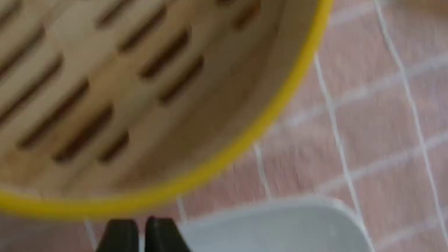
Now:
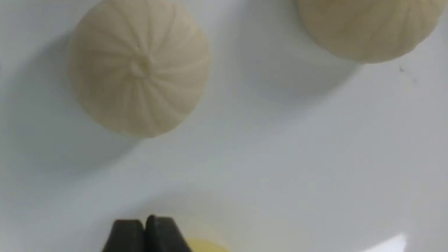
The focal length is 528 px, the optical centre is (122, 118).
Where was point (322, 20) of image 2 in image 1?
out of view
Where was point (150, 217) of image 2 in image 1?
on the gripper
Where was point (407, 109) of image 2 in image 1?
out of view
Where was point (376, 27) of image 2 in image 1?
out of view
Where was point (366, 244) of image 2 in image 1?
out of view
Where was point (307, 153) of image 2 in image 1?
out of view
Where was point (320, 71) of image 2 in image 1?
out of view
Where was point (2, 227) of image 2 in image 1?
out of view
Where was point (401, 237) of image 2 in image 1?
out of view
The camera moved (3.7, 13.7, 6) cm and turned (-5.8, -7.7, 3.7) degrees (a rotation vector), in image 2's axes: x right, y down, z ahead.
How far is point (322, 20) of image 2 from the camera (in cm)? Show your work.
Same point in image 1: out of view, so can't triangulate
Depth by eye: about 19.0 cm
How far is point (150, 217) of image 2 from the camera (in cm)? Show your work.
Same point in image 1: it moves with the camera, so can't triangulate
Depth by eye: about 11.4 cm
